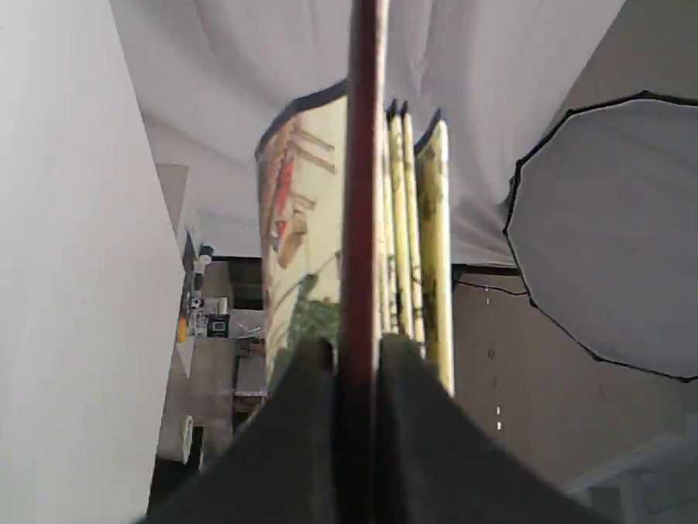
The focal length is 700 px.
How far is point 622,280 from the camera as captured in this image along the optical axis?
2.913 m

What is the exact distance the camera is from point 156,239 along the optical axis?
2.407 feet

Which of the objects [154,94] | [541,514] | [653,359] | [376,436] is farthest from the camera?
[653,359]

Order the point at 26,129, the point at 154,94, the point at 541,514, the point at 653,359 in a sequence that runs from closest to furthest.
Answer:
1. the point at 541,514
2. the point at 26,129
3. the point at 154,94
4. the point at 653,359

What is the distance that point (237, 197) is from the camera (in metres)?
2.631

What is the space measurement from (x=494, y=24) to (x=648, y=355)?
1696mm

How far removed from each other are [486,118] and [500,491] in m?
2.213

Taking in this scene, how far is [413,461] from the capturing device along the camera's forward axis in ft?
0.259

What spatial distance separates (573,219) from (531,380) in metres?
2.333

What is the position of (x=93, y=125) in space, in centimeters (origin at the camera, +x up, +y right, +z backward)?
(8.8, -16.5, -45.6)

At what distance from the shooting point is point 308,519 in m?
0.069

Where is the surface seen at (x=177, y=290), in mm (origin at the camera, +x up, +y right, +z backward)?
(-36, -219, -904)

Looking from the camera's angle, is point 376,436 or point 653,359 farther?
point 653,359

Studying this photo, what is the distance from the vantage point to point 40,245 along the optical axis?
0.366m

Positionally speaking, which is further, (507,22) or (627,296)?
(627,296)

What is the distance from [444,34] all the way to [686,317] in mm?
1868

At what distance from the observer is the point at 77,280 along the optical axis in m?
0.444

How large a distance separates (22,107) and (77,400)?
0.702 ft

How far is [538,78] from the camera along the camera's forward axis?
1.990 m

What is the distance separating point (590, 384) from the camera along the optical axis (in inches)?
178.86

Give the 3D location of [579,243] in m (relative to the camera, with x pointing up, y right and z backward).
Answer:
(0.080, 0.958, -2.940)

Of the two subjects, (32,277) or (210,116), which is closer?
(32,277)

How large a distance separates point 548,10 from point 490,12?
0.155 metres
